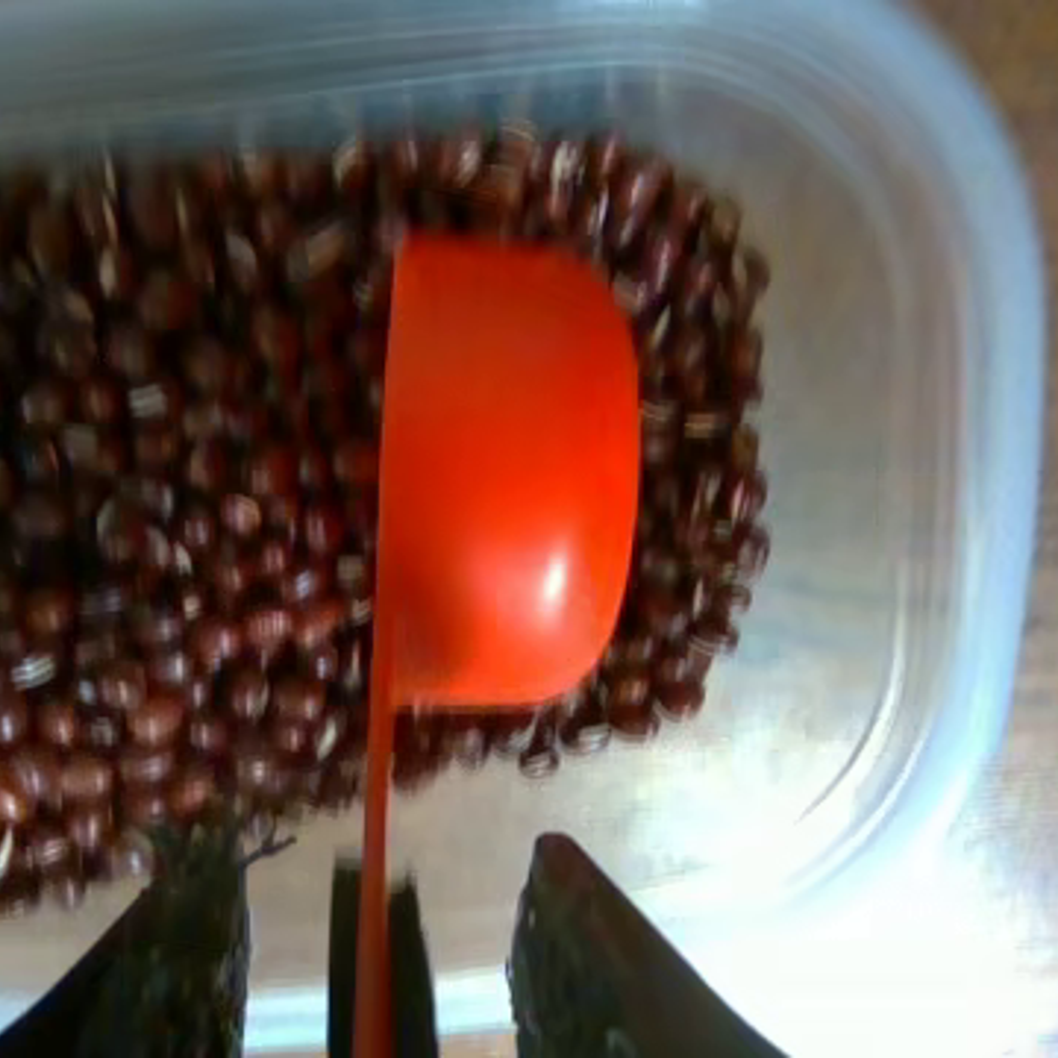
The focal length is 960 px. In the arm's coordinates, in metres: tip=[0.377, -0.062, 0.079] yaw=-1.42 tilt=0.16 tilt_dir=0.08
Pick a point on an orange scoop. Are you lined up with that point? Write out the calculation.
Orange scoop: pixel (509, 377)
Where the gripper would land: (391, 715)
Error right in the image ≈ 0.014 m
Error up in the image ≈ 0.046 m
Image right, in the arm's axes = (cos(yaw), sin(yaw)) = (cos(-1.42), sin(-1.42)) = (0.150, -0.989)
Image up, in the arm's axes = (-sin(yaw), cos(yaw)) = (0.989, 0.150)
Move = error right × image right + error up × image up = 0.014 × (0.150, -0.989) + 0.046 × (0.989, 0.150) = (0.048, -0.007) m
Target = tip + move = (0.377, -0.062) + (0.048, -0.007) = (0.425, -0.069) m
Length of the move = √(0.048² + (-0.007)²) = 0.049 m
Lined up (within 0.02 m)? 0.049 ≥ 0.02, so no
